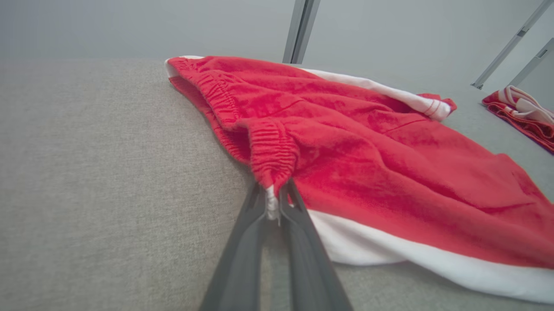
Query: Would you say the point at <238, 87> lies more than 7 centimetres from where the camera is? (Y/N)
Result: Y
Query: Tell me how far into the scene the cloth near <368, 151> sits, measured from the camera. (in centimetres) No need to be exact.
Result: Around 12 centimetres.
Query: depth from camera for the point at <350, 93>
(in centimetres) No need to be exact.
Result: I'd estimate 20 centimetres.
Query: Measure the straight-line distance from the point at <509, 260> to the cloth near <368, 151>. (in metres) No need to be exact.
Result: Somewhere around 0.11 metres.
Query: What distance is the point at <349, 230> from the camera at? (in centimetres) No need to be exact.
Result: Somewhere near 11 centimetres.
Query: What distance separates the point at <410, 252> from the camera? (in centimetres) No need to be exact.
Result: The point at <410, 252> sits about 11 centimetres away.
